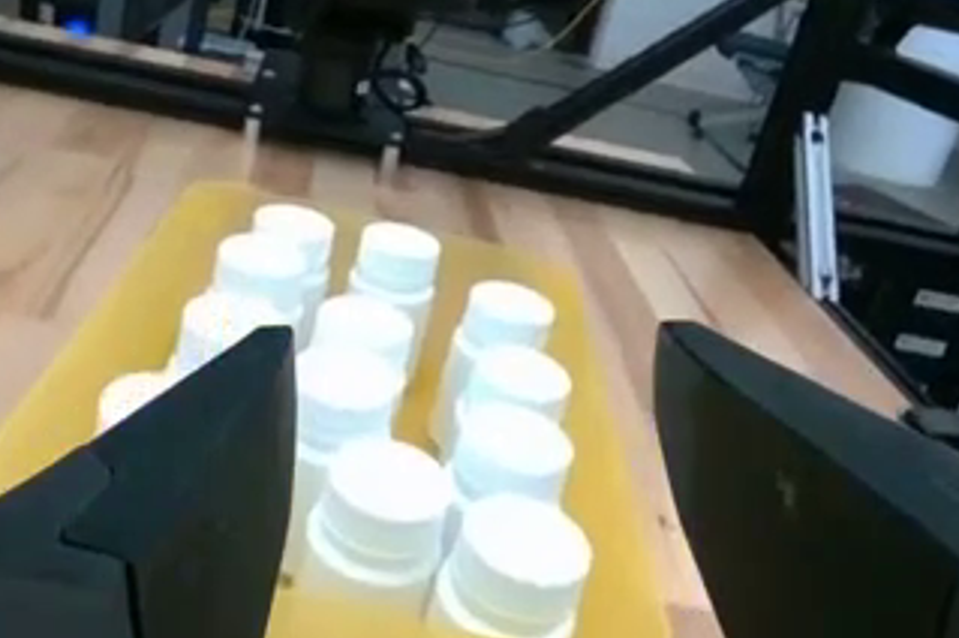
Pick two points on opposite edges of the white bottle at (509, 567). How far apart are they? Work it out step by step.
True size ≈ 3.5 cm
Edge pixels: (451, 553), (582, 586)
Apparent size = √((582 - 451)² + (586 - 553)²) = 135 px
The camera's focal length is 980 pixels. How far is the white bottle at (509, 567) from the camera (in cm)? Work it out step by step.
Depth = focal length · true size / apparent size = 980 · 3.5 / 135 = 25.4 cm
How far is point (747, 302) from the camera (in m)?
0.656
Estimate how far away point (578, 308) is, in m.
0.430
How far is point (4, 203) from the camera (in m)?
0.546
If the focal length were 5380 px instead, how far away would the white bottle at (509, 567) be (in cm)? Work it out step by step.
Depth = focal length · true size / apparent size = 5380 · 3.5 / 135 = 139.5 cm
